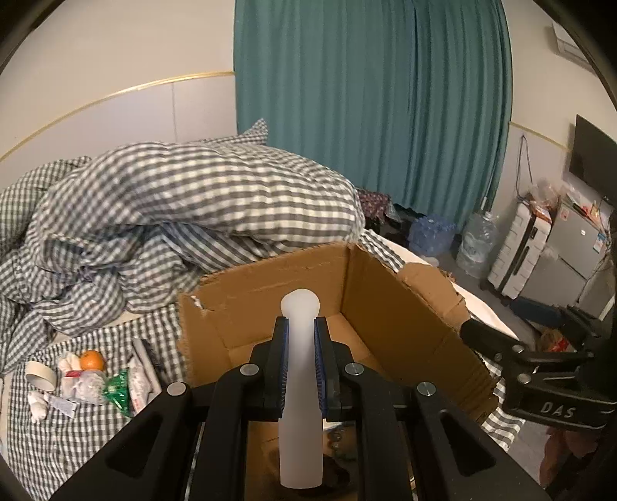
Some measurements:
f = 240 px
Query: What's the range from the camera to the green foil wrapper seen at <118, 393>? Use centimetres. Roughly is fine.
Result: 25 cm
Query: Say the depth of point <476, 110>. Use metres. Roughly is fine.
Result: 1.23 m
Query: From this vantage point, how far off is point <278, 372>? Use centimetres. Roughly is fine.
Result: 8 cm
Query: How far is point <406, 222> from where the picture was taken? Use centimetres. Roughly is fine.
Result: 200 cm
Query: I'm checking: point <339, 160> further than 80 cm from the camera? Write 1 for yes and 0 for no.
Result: 1
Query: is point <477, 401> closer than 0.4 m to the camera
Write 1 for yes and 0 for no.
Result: 1
